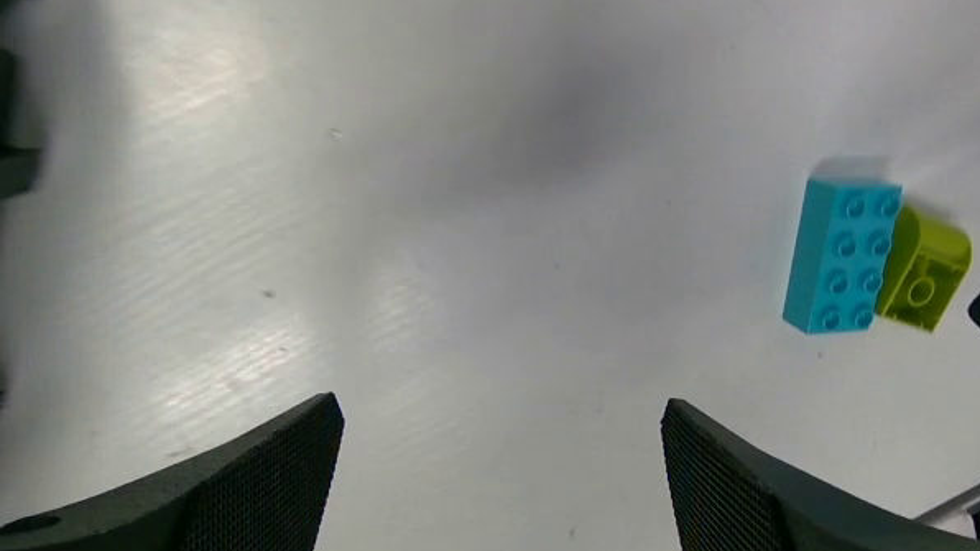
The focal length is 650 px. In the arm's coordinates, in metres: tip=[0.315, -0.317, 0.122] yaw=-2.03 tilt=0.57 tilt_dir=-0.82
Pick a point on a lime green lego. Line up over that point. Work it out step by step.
Lime green lego: at (929, 259)
Going straight down, the gripper lands at: (449, 283)
Error right in the picture: about 0.198 m
Error up in the picture: about 0.006 m
Picture right, in the arm's axes = (cos(yaw), sin(yaw)) = (cos(-2.03), sin(-2.03)) = (-0.443, -0.896)
Picture up, in the arm's axes = (-sin(yaw), cos(yaw)) = (0.896, -0.443)
Move = error right * picture right + error up * picture up = 0.198 * (-0.443, -0.896) + 0.006 * (0.896, -0.443) = (-0.082, -0.180) m
Goal = tip + move = (0.315, -0.317) + (-0.082, -0.180) = (0.233, -0.497) m
Distance to move = sqrt((-0.082)^2 + (-0.180)^2) = 0.198 m
Lined up before moving (within 0.02 m)? 0.198 >= 0.02, so no
